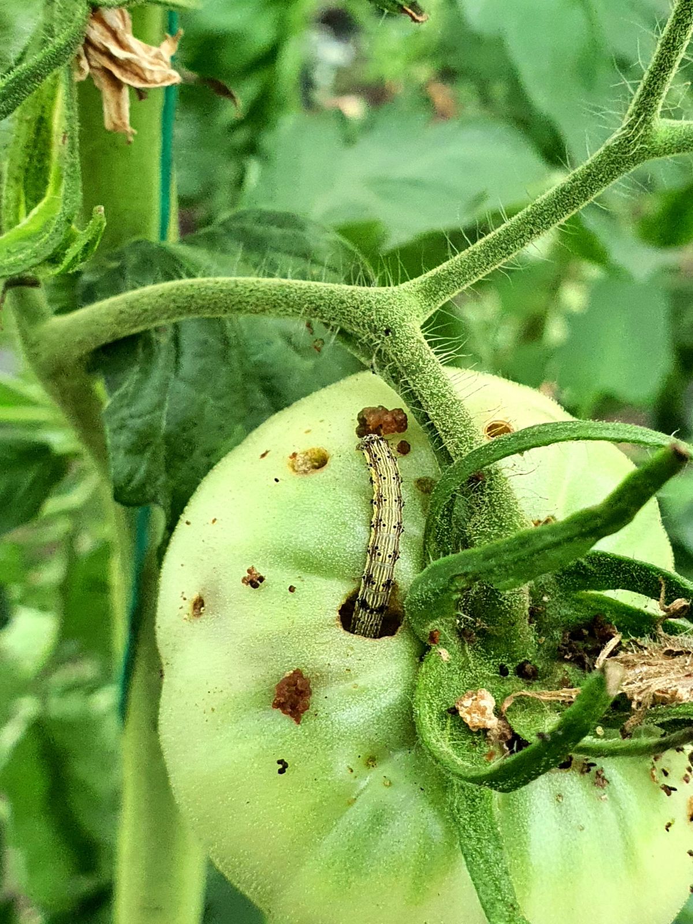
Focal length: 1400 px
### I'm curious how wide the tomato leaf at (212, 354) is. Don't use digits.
Four centimetres

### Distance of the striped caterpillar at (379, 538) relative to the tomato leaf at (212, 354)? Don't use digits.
Six centimetres

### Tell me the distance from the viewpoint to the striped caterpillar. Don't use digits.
Nineteen centimetres

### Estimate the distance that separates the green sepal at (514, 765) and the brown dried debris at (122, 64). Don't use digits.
Twelve centimetres

